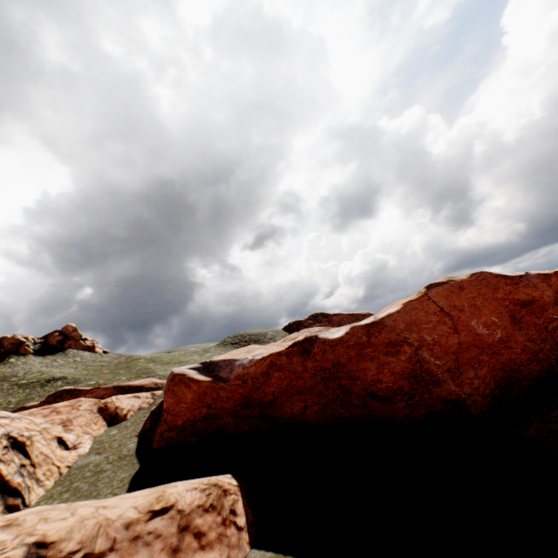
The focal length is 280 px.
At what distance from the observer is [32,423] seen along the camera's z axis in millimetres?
20750

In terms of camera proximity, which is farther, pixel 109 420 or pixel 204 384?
pixel 109 420

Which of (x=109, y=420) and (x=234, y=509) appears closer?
(x=234, y=509)

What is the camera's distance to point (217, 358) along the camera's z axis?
71.6 feet

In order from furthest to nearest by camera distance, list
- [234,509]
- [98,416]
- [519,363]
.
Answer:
[98,416] > [519,363] > [234,509]

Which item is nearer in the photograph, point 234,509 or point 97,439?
point 234,509

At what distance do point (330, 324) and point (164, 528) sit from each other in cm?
5670

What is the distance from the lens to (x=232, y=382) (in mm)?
19734

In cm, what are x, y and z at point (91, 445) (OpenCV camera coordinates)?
(-1580, 1404, 2347)

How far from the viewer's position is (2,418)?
18984mm

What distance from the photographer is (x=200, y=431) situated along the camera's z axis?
69.1 feet

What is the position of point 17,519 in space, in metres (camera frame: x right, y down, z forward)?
(-9.92, 9.13, 10.60)

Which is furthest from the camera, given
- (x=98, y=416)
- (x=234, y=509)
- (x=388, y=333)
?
(x=98, y=416)

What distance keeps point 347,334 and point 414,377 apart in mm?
4764

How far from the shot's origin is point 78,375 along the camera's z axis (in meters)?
48.7

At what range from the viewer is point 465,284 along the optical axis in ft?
61.4

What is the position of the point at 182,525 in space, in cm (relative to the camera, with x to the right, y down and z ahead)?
(-375, 959, 1086)

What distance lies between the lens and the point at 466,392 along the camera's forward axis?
1733 cm

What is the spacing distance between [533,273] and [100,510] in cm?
2927

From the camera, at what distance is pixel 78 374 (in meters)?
49.6

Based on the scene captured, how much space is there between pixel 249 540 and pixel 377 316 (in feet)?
41.4

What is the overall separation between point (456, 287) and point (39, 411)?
3741cm

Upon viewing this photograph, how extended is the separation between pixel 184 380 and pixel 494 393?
68.6 feet
